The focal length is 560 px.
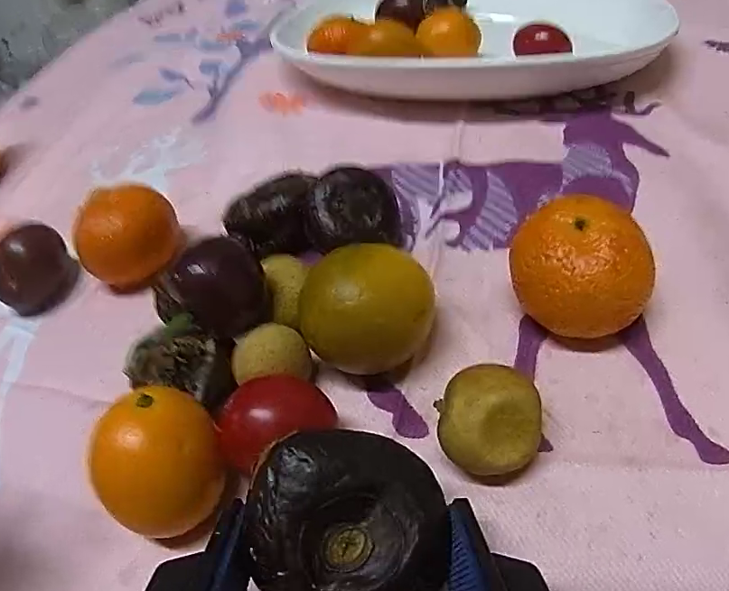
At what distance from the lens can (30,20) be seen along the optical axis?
1.234 meters

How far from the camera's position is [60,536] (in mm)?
141

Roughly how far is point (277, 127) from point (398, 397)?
0.620ft

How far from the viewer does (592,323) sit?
0.147 m

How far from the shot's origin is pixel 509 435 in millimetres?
123

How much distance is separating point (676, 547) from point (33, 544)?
0.184 metres

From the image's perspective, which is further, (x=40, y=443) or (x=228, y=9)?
(x=228, y=9)

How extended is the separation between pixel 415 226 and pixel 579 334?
8.0cm

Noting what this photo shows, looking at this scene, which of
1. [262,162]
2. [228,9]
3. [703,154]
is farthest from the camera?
[228,9]

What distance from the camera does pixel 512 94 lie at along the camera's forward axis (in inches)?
9.62

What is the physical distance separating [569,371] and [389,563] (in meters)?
0.082

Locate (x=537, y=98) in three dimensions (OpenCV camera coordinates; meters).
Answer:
(0.088, -0.103, 0.264)

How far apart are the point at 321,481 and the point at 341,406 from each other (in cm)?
6.1

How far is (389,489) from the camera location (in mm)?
101

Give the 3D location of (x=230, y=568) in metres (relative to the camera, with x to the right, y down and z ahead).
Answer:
(-0.024, 0.048, 0.088)

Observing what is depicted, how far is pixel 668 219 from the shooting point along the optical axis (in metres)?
0.186

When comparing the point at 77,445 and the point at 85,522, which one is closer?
the point at 85,522

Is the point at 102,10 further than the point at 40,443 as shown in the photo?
Yes

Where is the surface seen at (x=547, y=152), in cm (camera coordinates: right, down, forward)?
(7.9, -6.4, 22.9)

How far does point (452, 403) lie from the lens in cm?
12.9

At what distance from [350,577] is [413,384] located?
0.231 feet

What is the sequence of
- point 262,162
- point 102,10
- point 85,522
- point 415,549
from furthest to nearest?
point 102,10, point 262,162, point 85,522, point 415,549

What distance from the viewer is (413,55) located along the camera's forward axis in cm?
26.6
